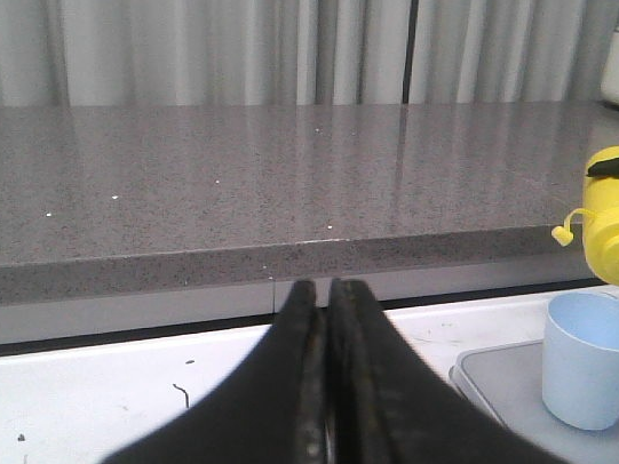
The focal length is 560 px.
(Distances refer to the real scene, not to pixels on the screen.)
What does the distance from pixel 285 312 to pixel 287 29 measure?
1.098m

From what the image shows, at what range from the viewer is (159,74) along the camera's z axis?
3.606 feet

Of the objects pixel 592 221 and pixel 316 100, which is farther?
pixel 316 100

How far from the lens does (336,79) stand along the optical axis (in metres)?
1.172

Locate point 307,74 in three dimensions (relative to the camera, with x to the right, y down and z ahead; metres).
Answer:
(-0.005, -0.325, 1.144)

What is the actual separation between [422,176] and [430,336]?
0.255m

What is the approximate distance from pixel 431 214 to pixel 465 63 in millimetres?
682

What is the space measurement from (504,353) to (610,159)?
0.203 metres

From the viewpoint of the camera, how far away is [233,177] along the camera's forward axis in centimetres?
74.5

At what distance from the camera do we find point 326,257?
1.938 feet

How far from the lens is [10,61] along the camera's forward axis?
3.356 ft

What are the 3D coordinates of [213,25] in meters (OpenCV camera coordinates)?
(-0.188, -0.405, 1.087)

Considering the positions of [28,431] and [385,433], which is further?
[28,431]

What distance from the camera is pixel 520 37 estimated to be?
119.8 centimetres

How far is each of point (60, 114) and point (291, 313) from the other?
104.1cm

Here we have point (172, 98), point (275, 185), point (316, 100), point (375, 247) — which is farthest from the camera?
point (316, 100)

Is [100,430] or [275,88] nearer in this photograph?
[100,430]

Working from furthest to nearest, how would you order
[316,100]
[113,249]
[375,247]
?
[316,100] > [375,247] > [113,249]

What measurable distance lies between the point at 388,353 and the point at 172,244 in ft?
1.651

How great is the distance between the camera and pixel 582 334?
442mm

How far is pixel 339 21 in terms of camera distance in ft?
3.671

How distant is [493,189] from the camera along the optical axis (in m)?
0.729

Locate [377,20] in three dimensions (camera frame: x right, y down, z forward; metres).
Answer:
(0.140, -0.441, 1.137)
